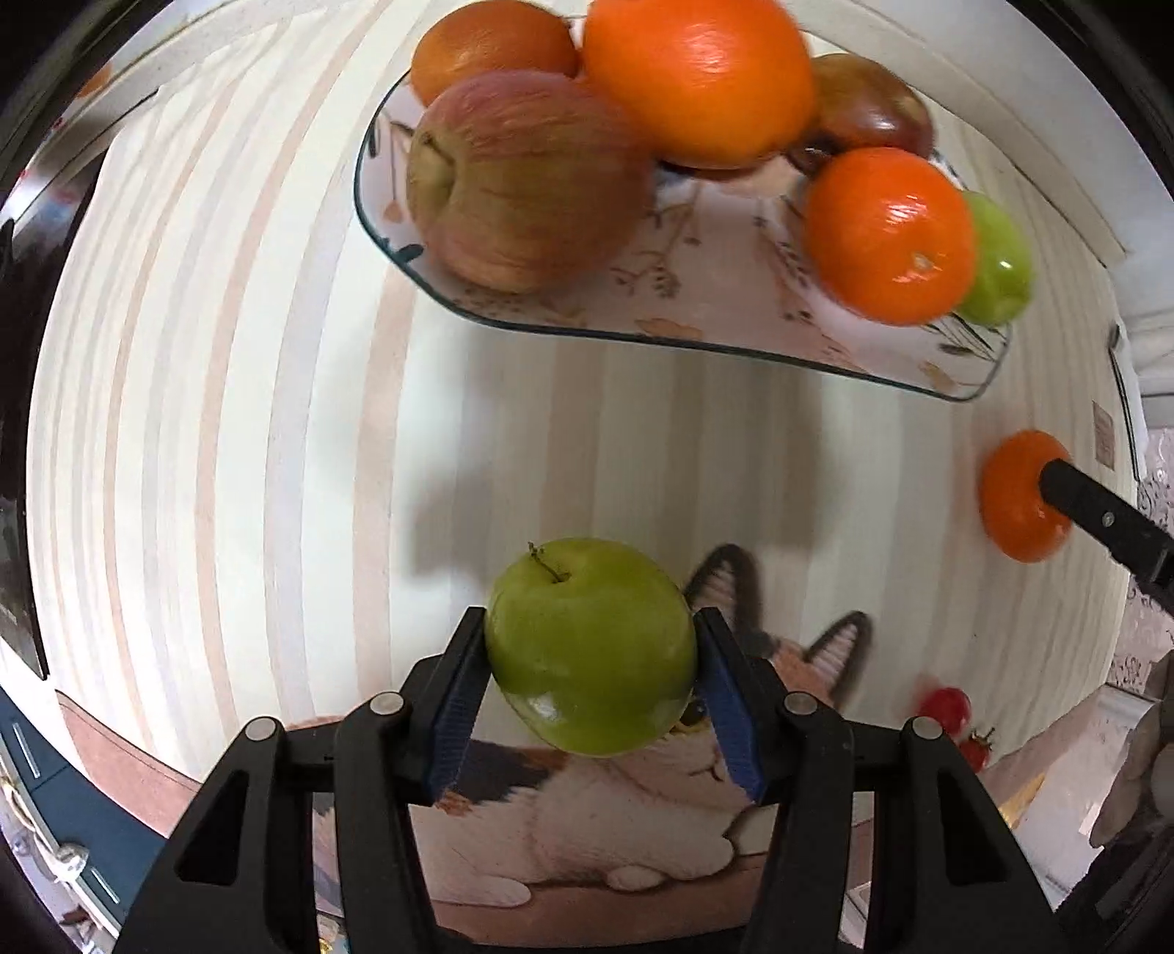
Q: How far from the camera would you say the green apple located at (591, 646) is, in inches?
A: 3.4 in.
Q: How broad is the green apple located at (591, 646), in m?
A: 0.047 m.
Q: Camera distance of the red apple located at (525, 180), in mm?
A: 75 mm.
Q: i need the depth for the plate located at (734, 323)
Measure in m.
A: 0.126 m.
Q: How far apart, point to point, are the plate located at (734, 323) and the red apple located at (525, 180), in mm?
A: 78 mm.
